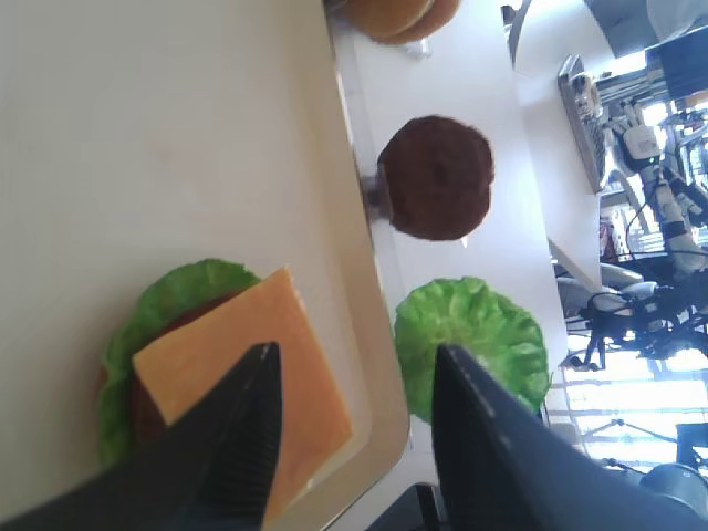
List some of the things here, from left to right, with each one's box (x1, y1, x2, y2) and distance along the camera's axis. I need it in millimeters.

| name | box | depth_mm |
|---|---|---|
| wooden cutting board | [0, 0, 407, 529] | 267 |
| green lettuce leaf | [97, 259, 259, 466] | 250 |
| brown burger patty | [129, 293, 238, 445] | 208 |
| orange cheese slice | [134, 269, 352, 521] | 210 |
| brown burger patty | [378, 116, 493, 240] | 382 |
| green lettuce leaf | [395, 278, 550, 423] | 394 |

